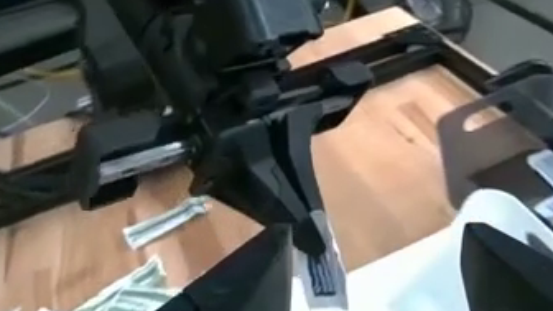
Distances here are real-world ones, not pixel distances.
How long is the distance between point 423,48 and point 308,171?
0.45m

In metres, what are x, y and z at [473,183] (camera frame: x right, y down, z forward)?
(0.187, 0.027, 0.488)

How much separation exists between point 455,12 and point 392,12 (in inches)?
58.96

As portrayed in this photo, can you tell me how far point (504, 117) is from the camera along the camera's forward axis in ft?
1.62

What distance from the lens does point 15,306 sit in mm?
501

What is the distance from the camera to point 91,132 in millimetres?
241

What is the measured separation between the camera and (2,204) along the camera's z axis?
59.7cm

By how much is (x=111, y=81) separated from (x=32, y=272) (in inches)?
7.72

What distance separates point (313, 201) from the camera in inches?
11.05

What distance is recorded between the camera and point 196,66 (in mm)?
283

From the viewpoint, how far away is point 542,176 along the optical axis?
475mm

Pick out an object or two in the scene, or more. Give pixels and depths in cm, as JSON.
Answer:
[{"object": "sachet", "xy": [323, 272], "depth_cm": 27.3}]

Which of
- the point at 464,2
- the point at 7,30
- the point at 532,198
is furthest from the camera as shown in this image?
the point at 464,2

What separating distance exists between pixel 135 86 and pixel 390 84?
303mm

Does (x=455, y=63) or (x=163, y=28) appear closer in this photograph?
(x=163, y=28)

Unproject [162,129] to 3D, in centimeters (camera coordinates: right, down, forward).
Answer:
(-5.6, -1.3, 27.4)

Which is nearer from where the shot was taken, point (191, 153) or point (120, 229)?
point (191, 153)

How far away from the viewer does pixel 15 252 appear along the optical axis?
55.8 centimetres
